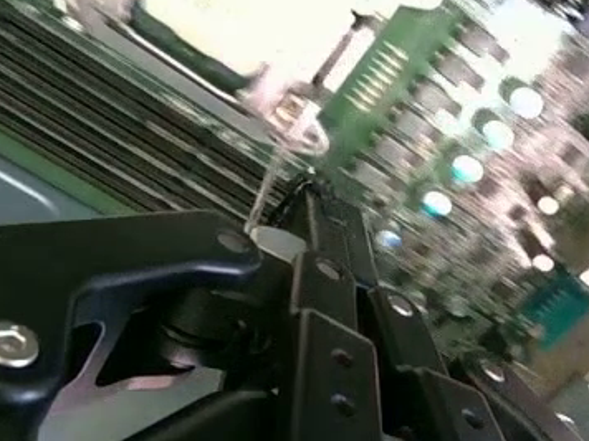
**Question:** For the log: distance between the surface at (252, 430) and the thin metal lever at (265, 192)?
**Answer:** about 147 millimetres

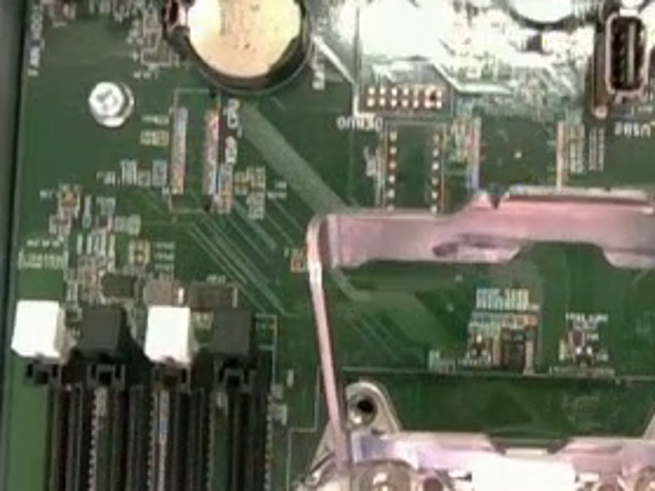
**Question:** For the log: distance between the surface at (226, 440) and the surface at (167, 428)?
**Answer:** about 10 millimetres

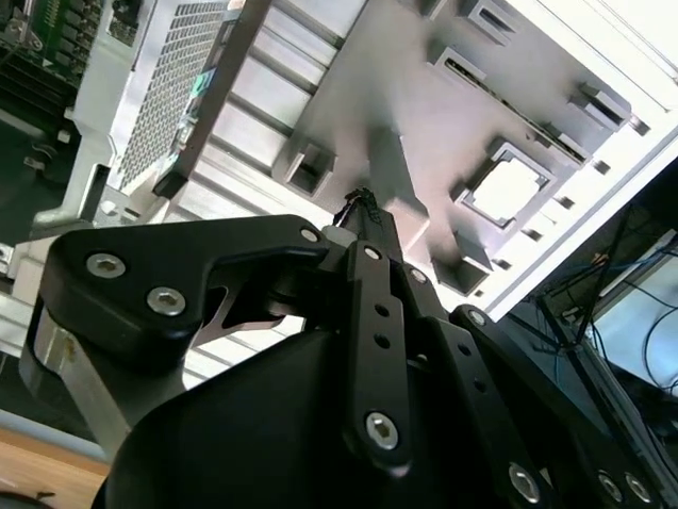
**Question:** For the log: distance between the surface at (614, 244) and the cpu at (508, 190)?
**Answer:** about 1113 millimetres

